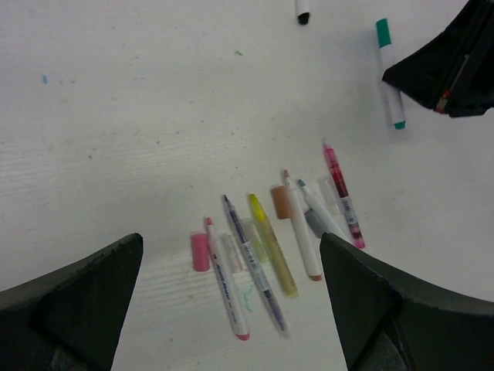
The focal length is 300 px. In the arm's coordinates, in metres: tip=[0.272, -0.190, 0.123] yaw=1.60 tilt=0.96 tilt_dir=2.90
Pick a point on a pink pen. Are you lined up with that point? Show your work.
Pink pen: pixel (350, 216)
Spot straight below the gripper: (191, 224)
Error right in the picture ≈ 0.166 m
Error up in the picture ≈ 0.006 m
Picture right, in the arm's axes = (cos(yaw), sin(yaw)) = (cos(1.60), sin(1.60)) = (-0.029, 1.000)
Picture up, in the arm's axes = (-sin(yaw), cos(yaw)) = (-1.000, -0.029)
Move = error right × picture right + error up × picture up = 0.166 × (-0.029, 1.000) + 0.006 × (-1.000, -0.029) = (-0.011, 0.166) m
Target = tip + move = (0.272, -0.190) + (-0.011, 0.166) = (0.261, -0.024) m
Distance to move = √((-0.011)² + 0.166²) = 0.166 m
Lined up (within 0.02 m)? 0.166 ≥ 0.02, so no
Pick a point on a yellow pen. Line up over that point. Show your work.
Yellow pen: pixel (279, 260)
Spot straight below the gripper: (191, 224)
Error right in the picture ≈ 0.080 m
Error up in the picture ≈ -0.034 m
Picture right, in the arm's axes = (cos(yaw), sin(yaw)) = (cos(1.60), sin(1.60)) = (-0.029, 1.000)
Picture up, in the arm's axes = (-sin(yaw), cos(yaw)) = (-1.000, -0.029)
Move = error right × picture right + error up × picture up = 0.080 × (-0.029, 1.000) + (-0.034) × (-1.000, -0.029) = (0.032, 0.081) m
Target = tip + move = (0.272, -0.190) + (0.032, 0.081) = (0.304, -0.109) m
Distance to move = √(0.032² + 0.081²) = 0.087 m
Lined up already (within 0.02 m)? 0.087 ≥ 0.02, so no
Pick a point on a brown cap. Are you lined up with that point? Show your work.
Brown cap: pixel (279, 192)
Spot straight below the gripper: (191, 224)
Error right in the picture ≈ 0.081 m
Error up in the picture ≈ 0.029 m
Picture right, in the arm's axes = (cos(yaw), sin(yaw)) = (cos(1.60), sin(1.60)) = (-0.029, 1.000)
Picture up, in the arm's axes = (-sin(yaw), cos(yaw)) = (-1.000, -0.029)
Move = error right × picture right + error up × picture up = 0.081 × (-0.029, 1.000) + 0.029 × (-1.000, -0.029) = (-0.031, 0.080) m
Target = tip + move = (0.272, -0.190) + (-0.031, 0.080) = (0.241, -0.110) m
Distance to move = √((-0.031)² + 0.080²) = 0.086 m
Lined up (within 0.02 m)? 0.086 ≥ 0.02, so no
